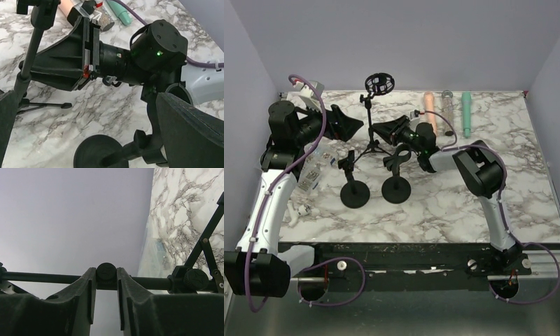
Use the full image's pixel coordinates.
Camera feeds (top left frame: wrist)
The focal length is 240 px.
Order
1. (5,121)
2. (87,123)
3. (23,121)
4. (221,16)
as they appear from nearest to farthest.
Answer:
(5,121) < (23,121) < (87,123) < (221,16)

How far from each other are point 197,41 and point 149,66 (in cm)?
50.3

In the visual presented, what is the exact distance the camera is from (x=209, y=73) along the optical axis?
373 mm

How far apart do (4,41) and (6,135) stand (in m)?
0.420

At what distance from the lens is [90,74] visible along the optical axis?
0.350 meters

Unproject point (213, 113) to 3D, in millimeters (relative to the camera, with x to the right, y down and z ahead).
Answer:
(273, 79, 674)

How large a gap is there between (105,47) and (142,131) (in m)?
0.136

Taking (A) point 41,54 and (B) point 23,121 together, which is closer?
(A) point 41,54

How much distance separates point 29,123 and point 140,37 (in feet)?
0.847

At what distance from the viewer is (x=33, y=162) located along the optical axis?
0.420 m

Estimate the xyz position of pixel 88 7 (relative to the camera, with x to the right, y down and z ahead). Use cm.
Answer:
(-4.1, -13.2, 41.2)

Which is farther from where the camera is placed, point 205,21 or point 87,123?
point 205,21

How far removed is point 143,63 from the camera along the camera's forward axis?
0.360 meters

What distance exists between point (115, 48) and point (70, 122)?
0.615ft

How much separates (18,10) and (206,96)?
302mm

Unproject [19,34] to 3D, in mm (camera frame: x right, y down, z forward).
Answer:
(-204, -108, 517)

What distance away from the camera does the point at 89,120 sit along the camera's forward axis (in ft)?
1.650

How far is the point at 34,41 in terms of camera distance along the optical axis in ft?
0.835

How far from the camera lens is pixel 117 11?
66.5 cm

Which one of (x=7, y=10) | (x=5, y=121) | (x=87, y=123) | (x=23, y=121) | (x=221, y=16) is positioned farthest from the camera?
(x=221, y=16)

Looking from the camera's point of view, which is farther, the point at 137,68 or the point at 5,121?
the point at 137,68

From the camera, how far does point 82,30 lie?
1.188 feet

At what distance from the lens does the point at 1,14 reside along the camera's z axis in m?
0.520
